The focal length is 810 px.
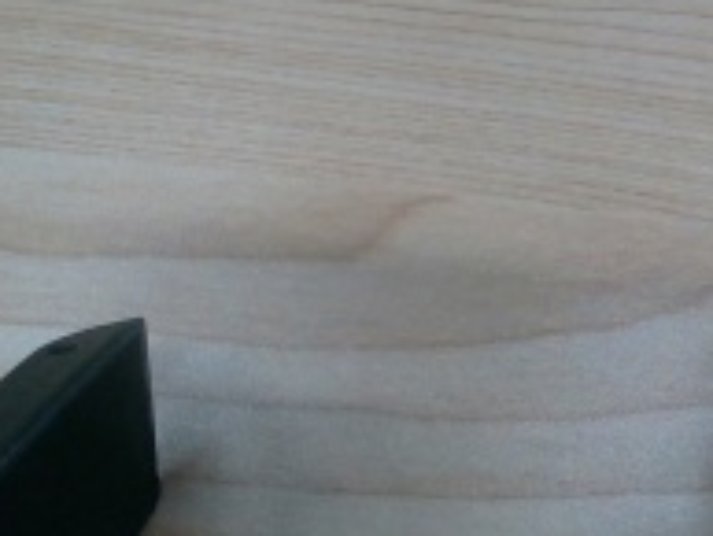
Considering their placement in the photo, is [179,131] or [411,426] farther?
[179,131]

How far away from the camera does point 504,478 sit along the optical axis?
10.2 centimetres

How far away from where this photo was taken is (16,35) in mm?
148

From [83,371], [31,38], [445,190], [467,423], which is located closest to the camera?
[83,371]

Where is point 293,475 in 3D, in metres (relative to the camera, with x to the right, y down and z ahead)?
(-0.008, 0.027, 0.104)

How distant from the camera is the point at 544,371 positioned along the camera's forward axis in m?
0.110

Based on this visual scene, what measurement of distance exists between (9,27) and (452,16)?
0.079 meters

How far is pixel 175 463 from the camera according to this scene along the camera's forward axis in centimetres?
10.5

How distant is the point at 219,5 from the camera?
0.150 m

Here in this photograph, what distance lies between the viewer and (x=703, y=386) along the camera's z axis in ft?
0.353

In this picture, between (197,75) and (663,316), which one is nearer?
(663,316)

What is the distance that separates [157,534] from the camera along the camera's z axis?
10.0 centimetres

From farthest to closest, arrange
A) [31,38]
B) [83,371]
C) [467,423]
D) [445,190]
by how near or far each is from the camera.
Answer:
1. [31,38]
2. [445,190]
3. [467,423]
4. [83,371]

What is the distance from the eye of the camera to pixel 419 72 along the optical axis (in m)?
0.139

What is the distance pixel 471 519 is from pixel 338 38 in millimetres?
86

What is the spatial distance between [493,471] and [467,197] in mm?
44

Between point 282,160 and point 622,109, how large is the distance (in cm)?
5.7

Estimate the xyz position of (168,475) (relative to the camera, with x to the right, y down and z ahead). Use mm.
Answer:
(-25, 27, 105)

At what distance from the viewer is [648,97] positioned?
5.29 inches

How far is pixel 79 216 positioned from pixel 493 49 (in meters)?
0.074

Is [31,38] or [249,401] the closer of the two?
[249,401]

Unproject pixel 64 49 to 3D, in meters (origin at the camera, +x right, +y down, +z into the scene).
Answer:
(-0.051, -0.038, 0.145)

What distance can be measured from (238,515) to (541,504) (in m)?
0.039
